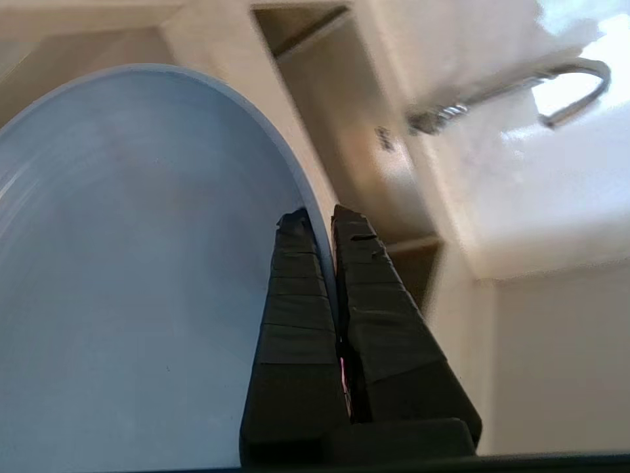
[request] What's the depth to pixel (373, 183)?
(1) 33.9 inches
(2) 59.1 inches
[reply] 1
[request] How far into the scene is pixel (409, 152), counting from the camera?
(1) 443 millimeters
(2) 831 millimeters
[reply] 2
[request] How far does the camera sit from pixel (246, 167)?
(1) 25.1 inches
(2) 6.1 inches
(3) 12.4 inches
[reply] 2
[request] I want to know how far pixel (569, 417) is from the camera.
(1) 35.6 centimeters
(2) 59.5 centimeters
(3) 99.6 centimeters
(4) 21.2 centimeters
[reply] 2
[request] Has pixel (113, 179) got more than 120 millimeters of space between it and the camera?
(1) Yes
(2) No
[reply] 1
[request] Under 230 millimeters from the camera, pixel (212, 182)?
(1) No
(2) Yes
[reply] 2
